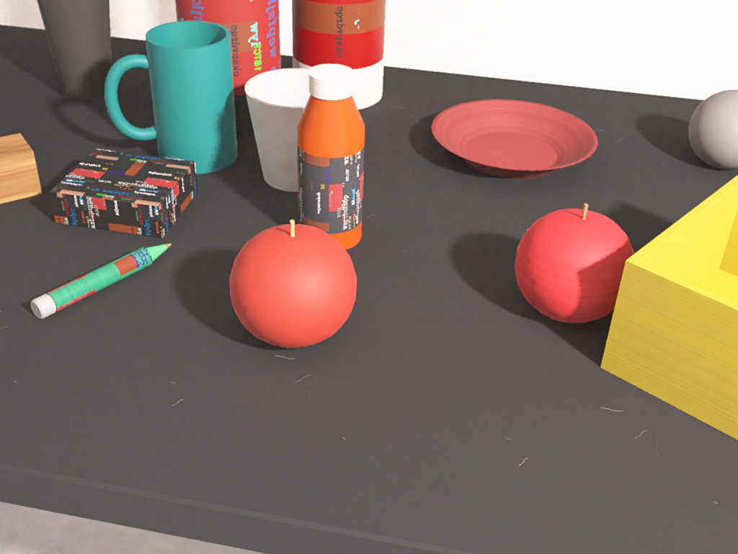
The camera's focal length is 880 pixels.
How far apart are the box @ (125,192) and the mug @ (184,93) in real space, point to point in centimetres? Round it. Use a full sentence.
The box @ (125,192) and the mug @ (184,93) sit about 10 centimetres from each other.

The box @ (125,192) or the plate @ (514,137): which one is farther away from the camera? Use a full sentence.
Measured from the camera, the farther of the box @ (125,192) and the plate @ (514,137) is the plate.

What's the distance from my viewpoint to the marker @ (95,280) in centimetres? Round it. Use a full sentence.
The distance from the camera to the marker @ (95,280) is 57 centimetres.

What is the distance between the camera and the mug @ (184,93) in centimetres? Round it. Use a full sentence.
The mug @ (184,93) lies at roughly 68 centimetres from the camera.

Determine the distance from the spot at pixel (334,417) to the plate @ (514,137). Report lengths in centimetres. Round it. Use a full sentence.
Between the spot at pixel (334,417) and the plate @ (514,137), the distance is 39 centimetres.

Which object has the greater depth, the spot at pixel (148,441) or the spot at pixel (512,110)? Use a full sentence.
In this photo, of the spot at pixel (148,441) and the spot at pixel (512,110), the more distant one is the spot at pixel (512,110).

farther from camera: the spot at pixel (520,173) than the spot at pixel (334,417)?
yes

